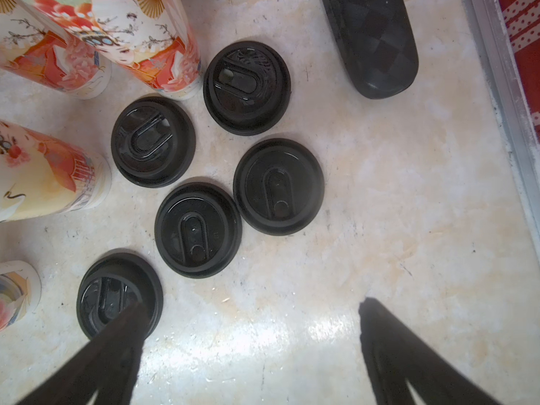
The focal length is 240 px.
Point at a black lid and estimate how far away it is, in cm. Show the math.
Pixel: (246, 77)
Edge pixels: (215, 56), (279, 119)
Size in pixels = √((279 - 215)² + (119 - 56)²) = 90 px
Actual size ≈ 8.5 cm
Distance = focal length × actual size / size in pixels = 240 × 8.5 / 90 = 22.7 cm
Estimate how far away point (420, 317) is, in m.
0.229
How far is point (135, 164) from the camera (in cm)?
24.8
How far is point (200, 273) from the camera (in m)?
0.240
